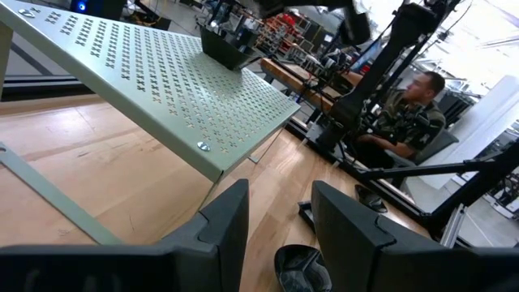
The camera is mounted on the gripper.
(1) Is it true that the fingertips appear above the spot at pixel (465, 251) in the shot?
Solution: Yes.
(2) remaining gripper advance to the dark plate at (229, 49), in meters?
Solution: Roughly 0.307 meters.
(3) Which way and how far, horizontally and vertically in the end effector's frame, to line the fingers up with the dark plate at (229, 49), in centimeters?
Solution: 5.8 centimeters left; 6.1 centimeters up.
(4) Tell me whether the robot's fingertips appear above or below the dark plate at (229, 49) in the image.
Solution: Below.
